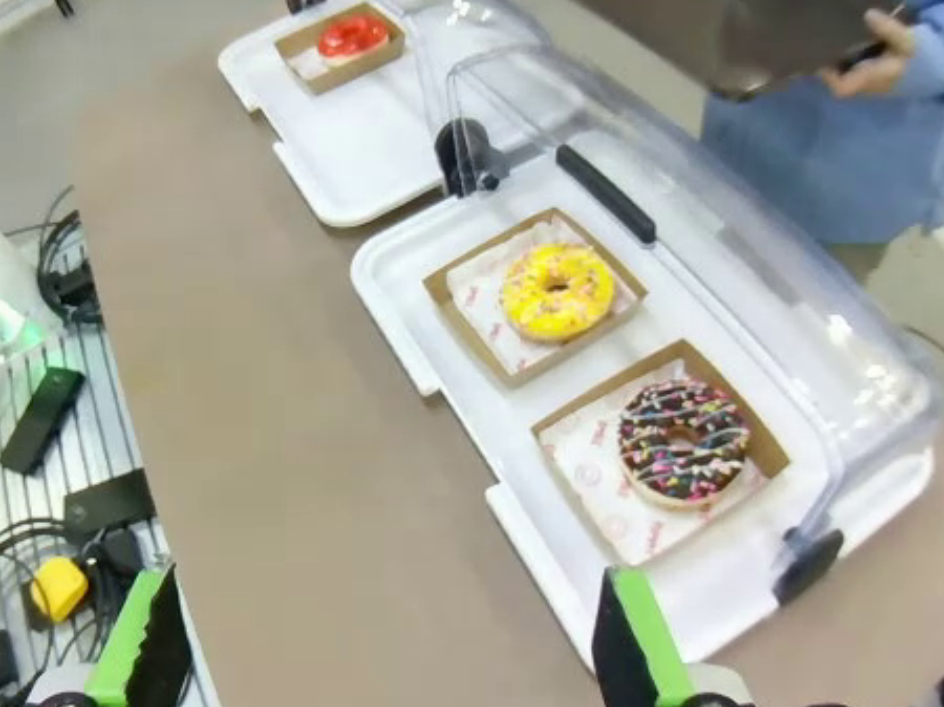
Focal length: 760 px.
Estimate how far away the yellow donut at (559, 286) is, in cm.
63.2
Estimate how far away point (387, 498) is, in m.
0.577
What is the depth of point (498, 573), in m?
0.521
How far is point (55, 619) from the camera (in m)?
0.732
